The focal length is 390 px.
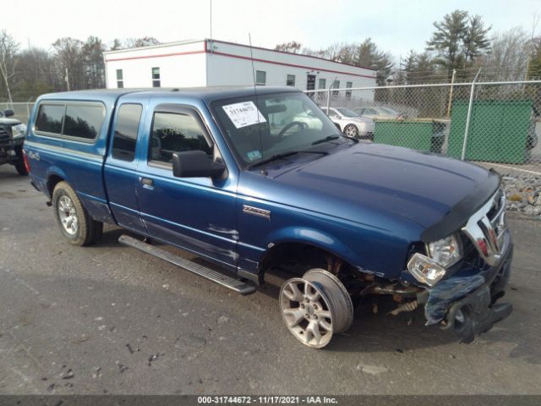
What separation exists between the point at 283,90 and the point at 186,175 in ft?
5.75

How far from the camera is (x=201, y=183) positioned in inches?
129

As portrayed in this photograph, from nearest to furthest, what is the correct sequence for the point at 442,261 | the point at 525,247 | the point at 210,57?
the point at 442,261 < the point at 525,247 < the point at 210,57

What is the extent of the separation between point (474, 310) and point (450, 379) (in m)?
0.51

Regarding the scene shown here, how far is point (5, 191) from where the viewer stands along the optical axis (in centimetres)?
816

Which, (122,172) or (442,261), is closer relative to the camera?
(442,261)

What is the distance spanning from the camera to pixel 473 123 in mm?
9578

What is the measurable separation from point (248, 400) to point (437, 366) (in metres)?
1.33

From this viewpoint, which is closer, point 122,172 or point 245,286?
point 245,286

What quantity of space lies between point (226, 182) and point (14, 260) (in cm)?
322

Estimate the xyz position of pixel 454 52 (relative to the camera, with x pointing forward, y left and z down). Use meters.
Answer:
(46.09, -21.50, -17.65)

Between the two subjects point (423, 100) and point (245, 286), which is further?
point (423, 100)

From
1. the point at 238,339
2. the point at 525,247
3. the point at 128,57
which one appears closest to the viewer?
the point at 238,339

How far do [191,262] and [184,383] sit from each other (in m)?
1.23

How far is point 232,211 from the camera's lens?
10.2 ft

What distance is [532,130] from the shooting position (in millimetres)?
9508

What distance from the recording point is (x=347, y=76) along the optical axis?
117 ft

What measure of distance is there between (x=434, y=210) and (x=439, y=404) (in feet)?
3.90

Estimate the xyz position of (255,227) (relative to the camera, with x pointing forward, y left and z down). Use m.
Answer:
(3.00, 0.11, 0.18)

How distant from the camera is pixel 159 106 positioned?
3686mm

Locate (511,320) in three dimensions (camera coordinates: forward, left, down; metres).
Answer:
(3.27, -2.00, 0.97)

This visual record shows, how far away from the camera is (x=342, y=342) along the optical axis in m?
3.04

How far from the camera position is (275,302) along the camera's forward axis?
144 inches
